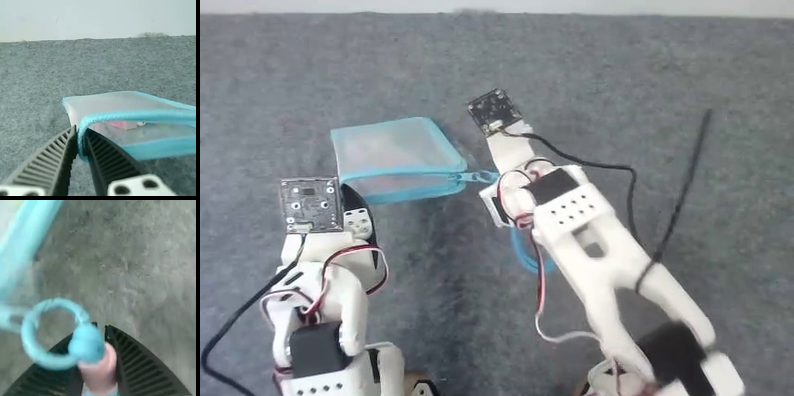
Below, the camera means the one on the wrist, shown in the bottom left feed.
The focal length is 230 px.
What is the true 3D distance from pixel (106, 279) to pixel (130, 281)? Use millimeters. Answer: About 19 mm.
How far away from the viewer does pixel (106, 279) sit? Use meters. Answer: About 0.185 m.
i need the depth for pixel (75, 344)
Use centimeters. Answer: About 9.9 cm.
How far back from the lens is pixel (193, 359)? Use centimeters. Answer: About 17.9 cm.
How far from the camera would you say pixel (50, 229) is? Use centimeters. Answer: About 19.0 cm.
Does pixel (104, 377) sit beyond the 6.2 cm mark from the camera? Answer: Yes.
